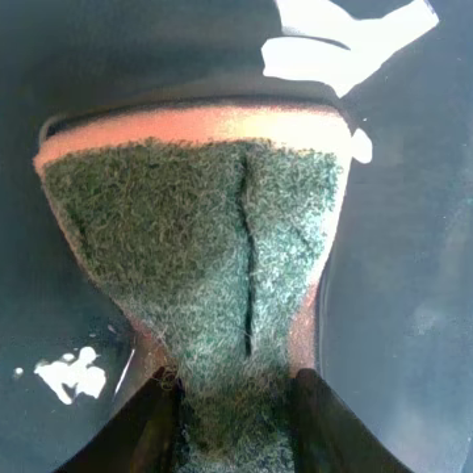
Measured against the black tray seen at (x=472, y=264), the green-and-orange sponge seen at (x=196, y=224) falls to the left in the image.
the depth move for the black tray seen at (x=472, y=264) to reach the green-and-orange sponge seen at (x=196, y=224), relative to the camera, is closer
